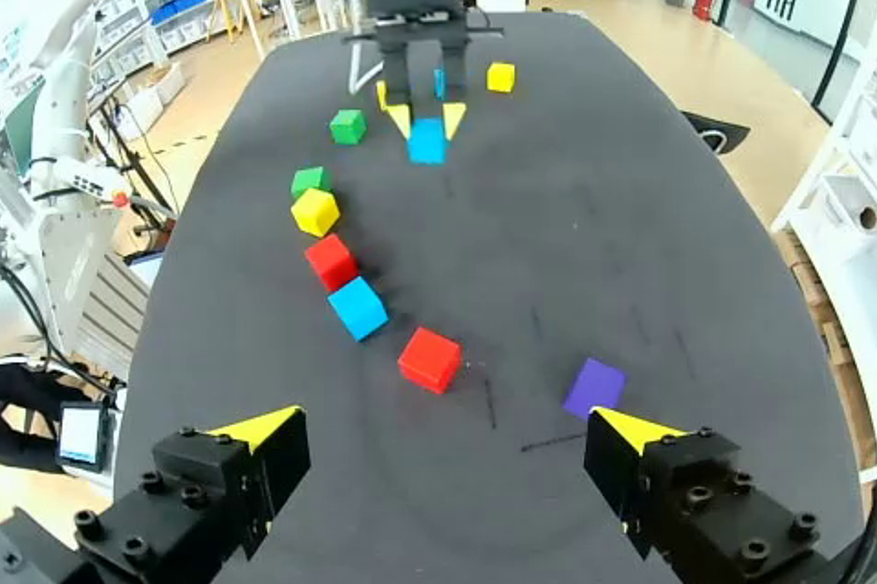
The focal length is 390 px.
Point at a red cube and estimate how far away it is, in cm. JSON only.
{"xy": [431, 359], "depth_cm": 24.6}
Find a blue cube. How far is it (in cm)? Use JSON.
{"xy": [357, 304], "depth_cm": 27.1}
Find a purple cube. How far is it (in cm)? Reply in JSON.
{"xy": [597, 387], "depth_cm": 22.9}
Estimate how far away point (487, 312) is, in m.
0.298
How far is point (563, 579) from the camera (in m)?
0.185
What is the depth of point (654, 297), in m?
0.297
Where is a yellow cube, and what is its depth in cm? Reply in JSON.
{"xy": [315, 209], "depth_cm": 32.5}
